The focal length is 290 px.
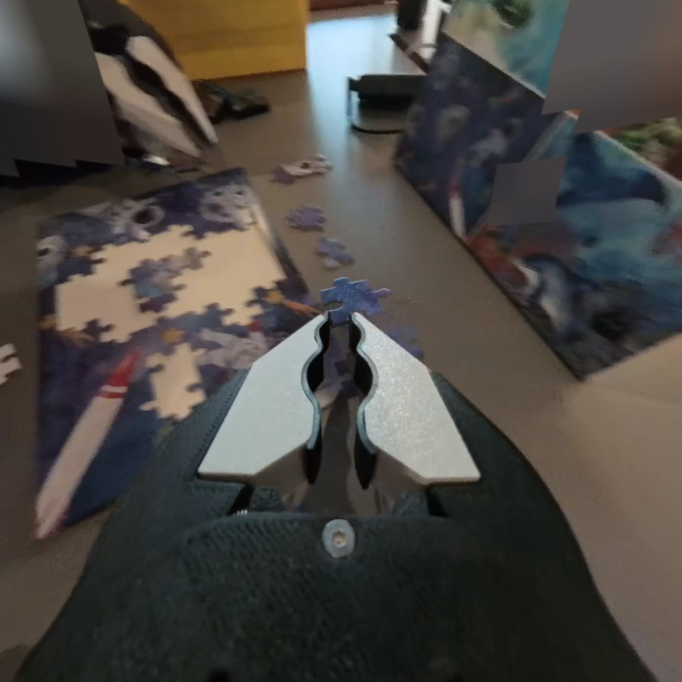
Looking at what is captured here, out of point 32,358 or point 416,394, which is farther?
point 32,358

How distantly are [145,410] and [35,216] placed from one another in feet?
0.881

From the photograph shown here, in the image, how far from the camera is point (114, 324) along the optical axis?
237 mm

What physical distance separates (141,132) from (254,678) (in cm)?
36.7

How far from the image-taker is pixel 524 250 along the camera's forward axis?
0.231 metres

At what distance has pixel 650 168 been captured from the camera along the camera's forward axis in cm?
16.3

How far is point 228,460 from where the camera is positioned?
67 millimetres

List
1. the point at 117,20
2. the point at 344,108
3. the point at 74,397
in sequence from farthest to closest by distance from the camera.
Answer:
the point at 344,108, the point at 117,20, the point at 74,397

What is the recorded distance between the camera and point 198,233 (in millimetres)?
287

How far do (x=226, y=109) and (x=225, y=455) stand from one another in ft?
1.572

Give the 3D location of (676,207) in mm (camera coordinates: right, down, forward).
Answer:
(185, -74, 158)

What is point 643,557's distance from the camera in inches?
6.50

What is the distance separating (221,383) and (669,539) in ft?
0.980

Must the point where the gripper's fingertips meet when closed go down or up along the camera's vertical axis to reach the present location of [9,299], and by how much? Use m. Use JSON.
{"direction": "up", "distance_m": 0.021}

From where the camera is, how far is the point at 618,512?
0.575 feet

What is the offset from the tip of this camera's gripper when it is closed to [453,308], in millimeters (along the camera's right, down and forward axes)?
(96, -13, 93)

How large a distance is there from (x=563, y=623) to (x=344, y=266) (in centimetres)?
25.4

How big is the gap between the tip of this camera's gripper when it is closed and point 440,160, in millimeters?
231

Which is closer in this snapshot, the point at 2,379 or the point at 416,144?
the point at 2,379

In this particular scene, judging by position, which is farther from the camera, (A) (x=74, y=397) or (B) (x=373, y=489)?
(A) (x=74, y=397)

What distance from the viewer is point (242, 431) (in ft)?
0.243

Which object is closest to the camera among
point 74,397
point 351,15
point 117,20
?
point 74,397

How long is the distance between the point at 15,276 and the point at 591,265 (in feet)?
1.550

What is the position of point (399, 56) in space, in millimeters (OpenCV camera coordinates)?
(99, -477, 480)

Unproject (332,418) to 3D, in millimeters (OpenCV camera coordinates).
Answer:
(-6, 55, 203)

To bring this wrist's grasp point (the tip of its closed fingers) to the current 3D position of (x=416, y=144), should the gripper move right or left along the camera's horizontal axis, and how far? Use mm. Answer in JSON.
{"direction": "right", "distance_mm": 80}

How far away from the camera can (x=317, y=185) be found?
32.3cm
